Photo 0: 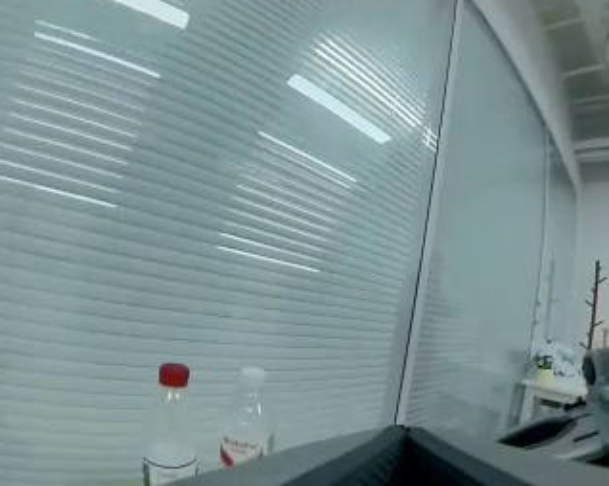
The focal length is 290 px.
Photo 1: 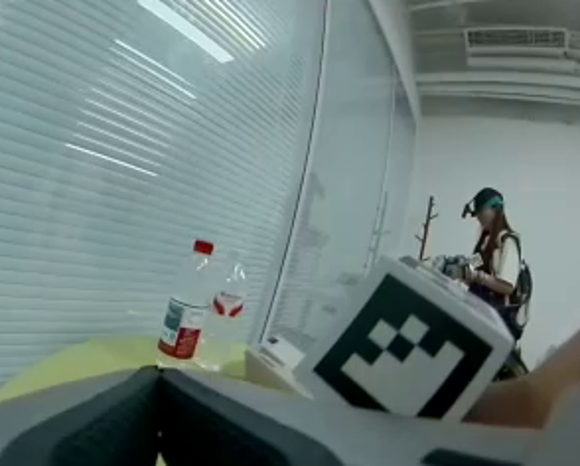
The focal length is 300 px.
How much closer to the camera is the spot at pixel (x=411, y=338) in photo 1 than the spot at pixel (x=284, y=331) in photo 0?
17.0 inches
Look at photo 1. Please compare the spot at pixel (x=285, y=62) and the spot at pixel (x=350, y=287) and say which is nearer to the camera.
The spot at pixel (x=285, y=62)
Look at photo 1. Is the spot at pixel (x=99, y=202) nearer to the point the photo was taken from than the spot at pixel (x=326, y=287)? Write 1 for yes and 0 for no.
1
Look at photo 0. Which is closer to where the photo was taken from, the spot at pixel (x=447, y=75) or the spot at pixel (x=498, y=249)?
The spot at pixel (x=447, y=75)
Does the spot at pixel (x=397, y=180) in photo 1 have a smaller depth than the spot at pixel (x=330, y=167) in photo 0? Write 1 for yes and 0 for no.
0
